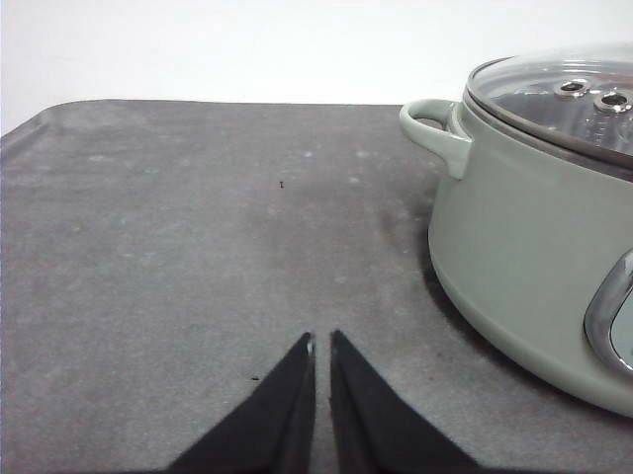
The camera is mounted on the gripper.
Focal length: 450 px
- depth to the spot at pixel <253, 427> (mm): 82
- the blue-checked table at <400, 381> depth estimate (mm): blue-checked table not visible
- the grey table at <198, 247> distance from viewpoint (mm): 369
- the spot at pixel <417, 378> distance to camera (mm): 264
